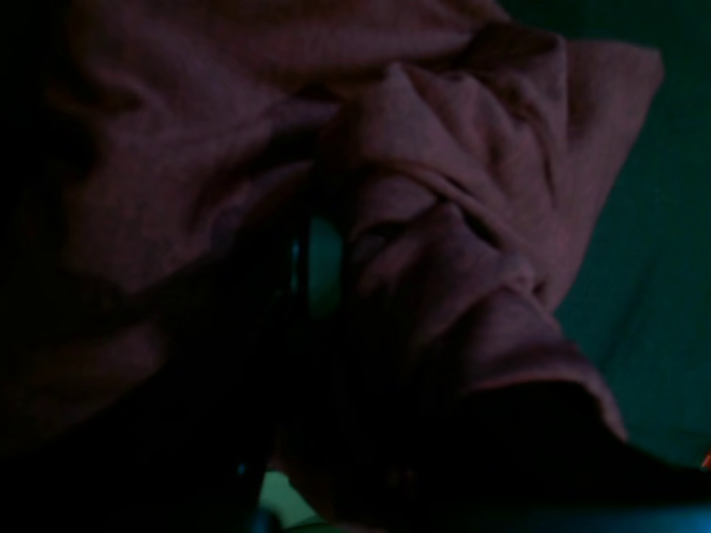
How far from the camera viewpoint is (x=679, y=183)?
239 millimetres

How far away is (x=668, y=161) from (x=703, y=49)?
0.05 m

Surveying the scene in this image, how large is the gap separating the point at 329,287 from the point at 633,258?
0.24 metres

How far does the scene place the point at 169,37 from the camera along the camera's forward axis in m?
0.09

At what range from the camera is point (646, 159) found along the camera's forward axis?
0.706ft

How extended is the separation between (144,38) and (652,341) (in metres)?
0.37

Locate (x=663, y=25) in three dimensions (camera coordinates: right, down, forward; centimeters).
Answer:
(13.7, -10.7, 18.3)

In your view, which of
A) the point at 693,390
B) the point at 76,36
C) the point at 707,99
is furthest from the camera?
the point at 693,390

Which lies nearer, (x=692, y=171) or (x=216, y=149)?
(x=216, y=149)

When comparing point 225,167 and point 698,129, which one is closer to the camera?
point 225,167

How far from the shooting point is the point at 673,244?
26.5 centimetres

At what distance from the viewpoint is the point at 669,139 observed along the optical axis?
21.7 cm

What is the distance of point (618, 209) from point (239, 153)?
0.21 meters

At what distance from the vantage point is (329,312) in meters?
0.09

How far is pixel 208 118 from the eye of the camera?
10.1 centimetres

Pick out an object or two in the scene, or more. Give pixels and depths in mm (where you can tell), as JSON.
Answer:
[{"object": "black cloth", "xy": [701, 245], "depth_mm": 284}, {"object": "bunched red T-shirt", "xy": [458, 192]}]

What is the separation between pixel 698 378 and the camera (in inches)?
15.23

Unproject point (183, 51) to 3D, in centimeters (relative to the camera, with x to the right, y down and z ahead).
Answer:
(-4.1, -5.1, 9.5)
